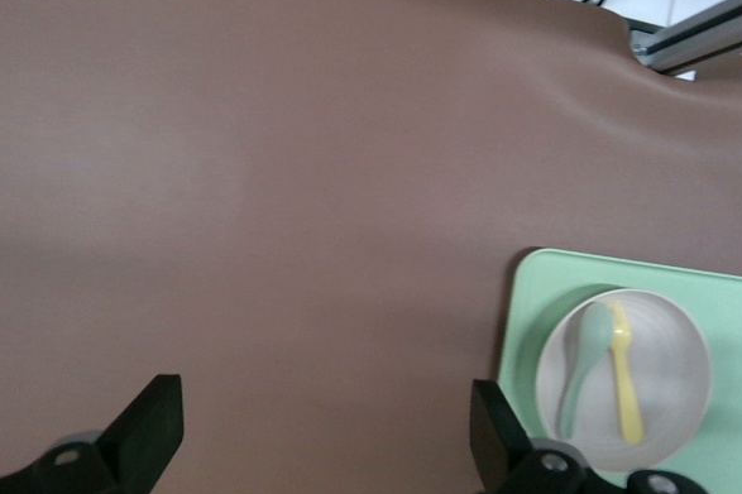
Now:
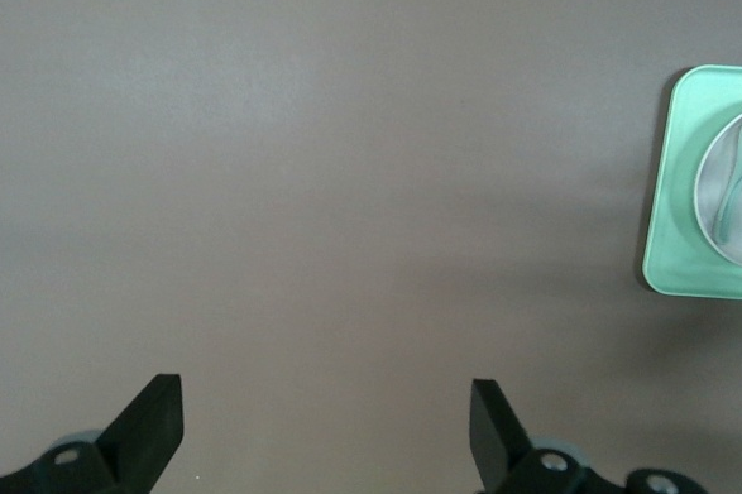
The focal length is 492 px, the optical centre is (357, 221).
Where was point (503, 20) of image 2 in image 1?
[339, 179]
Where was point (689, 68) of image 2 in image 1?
[533, 249]
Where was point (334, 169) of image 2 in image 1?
[129, 333]
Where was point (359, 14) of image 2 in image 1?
[174, 156]
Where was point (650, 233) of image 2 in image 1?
hidden
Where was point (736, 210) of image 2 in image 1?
[580, 403]
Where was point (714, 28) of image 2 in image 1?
[557, 208]
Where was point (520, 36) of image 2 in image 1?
[357, 197]
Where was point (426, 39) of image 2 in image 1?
[251, 192]
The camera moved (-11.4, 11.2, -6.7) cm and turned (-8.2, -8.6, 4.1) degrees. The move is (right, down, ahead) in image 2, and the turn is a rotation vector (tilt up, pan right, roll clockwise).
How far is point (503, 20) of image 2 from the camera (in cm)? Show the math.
In image 1: (339, 179)
Lens distortion: small
Corrected for the turn = (339, 179) rotated by (8.2, 8.6, -4.1) degrees = (408, 105)
Disparity in x = 408 - 503 = -95 px
Pixels from centre = 408 - 357 = 51 px
Depth = (focal length * move right - pixels from centre * move ahead) / disparity = (492 * (-11.4) - 51 * (-6.7)) / (-95) = (-5608.8 - (-341.7)) / (-95) = -5267.1 / (-95) = 55.4 cm
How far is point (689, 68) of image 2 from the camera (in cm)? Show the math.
In image 1: (533, 249)
Lens distortion: small
Corrected for the turn = (533, 249) rotated by (8.2, 8.6, -4.1) degrees = (622, 161)
Disparity in y = 161 - 68 = 93 px
Pixels from centre = 161 - 221 = -60 px
Depth = (focal length * move down - pixels from centre * move ahead) / disparity = (492 * 11.2 - (-60) * (-6.7)) / 93 = (5510.4 - 402) / 93 = 5108.4 / 93 = 54.9 cm
